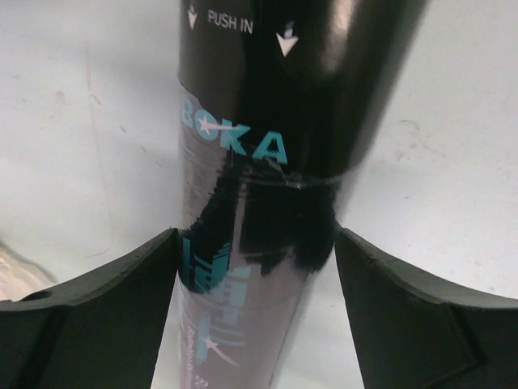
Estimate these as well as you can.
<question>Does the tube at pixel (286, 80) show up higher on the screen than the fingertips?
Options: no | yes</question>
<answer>yes</answer>
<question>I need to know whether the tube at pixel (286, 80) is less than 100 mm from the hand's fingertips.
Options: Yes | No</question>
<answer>Yes</answer>
